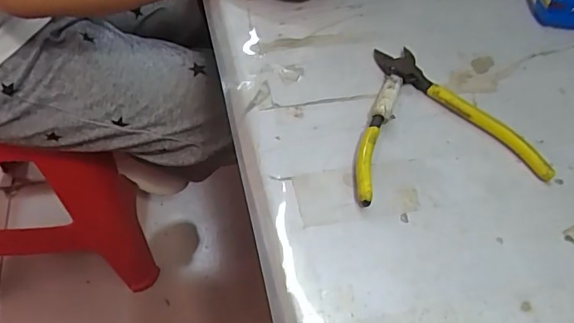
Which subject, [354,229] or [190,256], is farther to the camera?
[190,256]

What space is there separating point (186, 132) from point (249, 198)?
1.118 ft

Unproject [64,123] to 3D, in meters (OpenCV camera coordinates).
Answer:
(-0.273, -0.046, 0.595)

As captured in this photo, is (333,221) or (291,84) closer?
(333,221)

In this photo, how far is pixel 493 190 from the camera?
32.5 centimetres

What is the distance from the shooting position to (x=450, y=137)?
0.349 m

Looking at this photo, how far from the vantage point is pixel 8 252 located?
0.846m

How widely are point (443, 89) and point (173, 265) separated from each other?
2.865ft

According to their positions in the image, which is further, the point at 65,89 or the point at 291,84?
the point at 65,89

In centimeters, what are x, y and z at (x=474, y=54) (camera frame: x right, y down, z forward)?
(15.9, -9.1, 41.0)

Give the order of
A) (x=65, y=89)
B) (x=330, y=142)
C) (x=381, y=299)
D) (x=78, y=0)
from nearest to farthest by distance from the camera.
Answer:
(x=381, y=299) → (x=330, y=142) → (x=78, y=0) → (x=65, y=89)

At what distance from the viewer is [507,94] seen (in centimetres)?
38.5

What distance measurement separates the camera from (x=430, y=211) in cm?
31.0

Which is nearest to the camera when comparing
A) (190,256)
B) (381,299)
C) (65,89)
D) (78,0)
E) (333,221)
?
(381,299)

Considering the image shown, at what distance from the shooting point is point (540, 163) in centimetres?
33.1

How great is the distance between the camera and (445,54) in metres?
0.413

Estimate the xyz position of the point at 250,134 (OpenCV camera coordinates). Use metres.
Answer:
(-0.026, -0.019, 0.337)

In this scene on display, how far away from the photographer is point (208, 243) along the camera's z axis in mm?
1100

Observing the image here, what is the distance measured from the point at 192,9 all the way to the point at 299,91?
1.189 feet

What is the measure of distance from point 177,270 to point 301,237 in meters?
0.868

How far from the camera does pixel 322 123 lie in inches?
13.73

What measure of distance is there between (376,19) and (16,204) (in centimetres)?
104.3

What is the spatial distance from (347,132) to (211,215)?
808 millimetres
